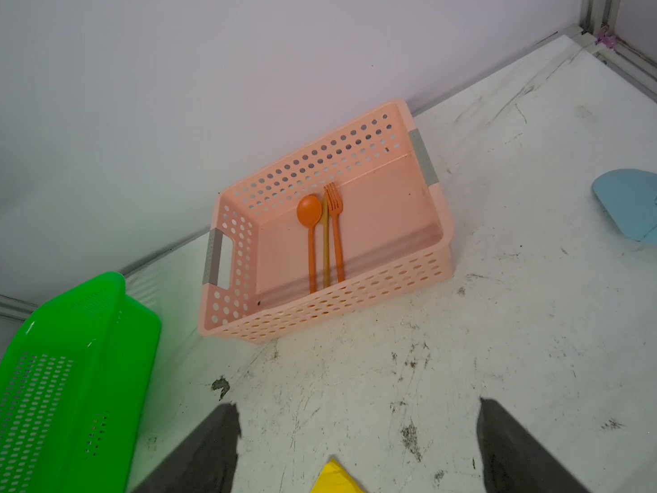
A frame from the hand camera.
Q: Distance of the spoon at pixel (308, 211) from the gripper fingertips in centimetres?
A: 36.6 centimetres
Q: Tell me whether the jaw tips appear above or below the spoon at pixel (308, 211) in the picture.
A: below
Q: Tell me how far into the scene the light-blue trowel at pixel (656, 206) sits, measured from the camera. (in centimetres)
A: 25.2 centimetres
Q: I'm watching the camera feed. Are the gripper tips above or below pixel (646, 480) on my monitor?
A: above
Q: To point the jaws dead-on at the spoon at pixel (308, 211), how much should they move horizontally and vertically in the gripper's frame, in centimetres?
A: 5.9 centimetres left, 7.2 centimetres down
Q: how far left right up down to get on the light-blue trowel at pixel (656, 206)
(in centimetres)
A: 25.7 centimetres right, 0.1 centimetres up
